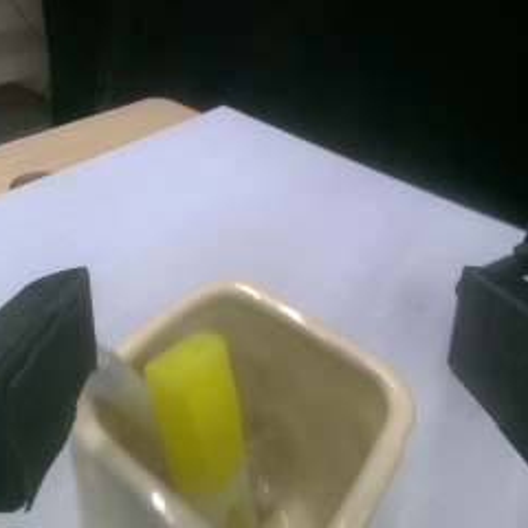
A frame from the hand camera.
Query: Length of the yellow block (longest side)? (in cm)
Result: 4.1
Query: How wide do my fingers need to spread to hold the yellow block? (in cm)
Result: 2.3
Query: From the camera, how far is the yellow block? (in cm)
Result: 12.4
